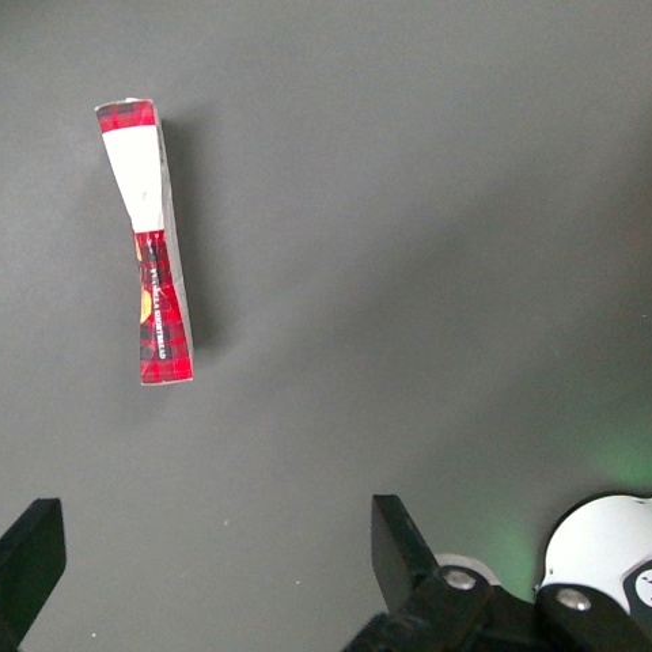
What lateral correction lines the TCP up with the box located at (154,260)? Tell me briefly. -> 2.3 inches left.
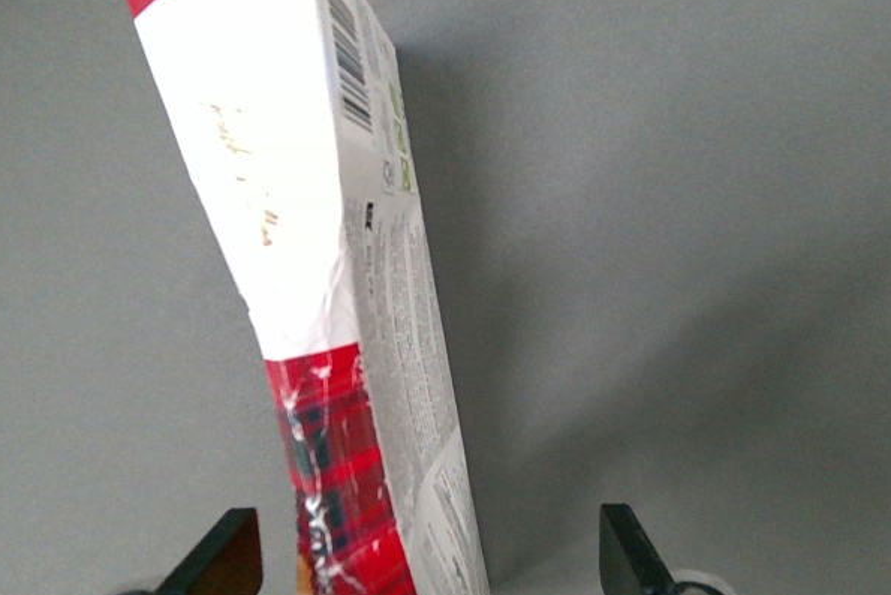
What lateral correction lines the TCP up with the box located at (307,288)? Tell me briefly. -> 0.8 inches left.
